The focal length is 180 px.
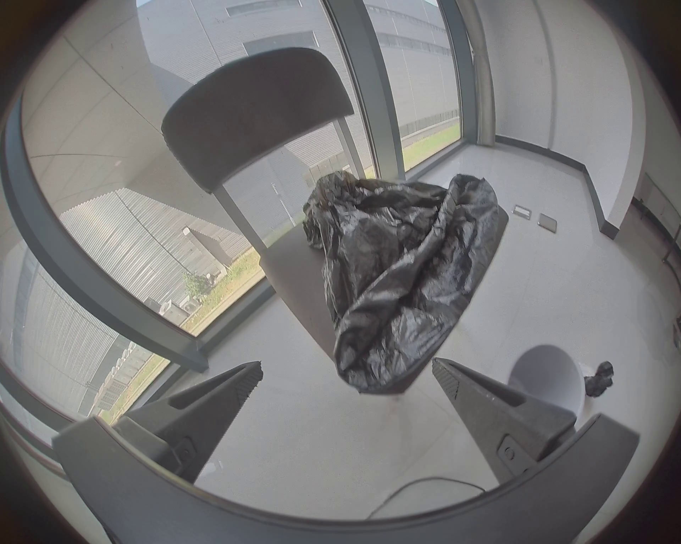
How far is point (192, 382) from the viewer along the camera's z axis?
678 mm

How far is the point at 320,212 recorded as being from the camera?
0.274m
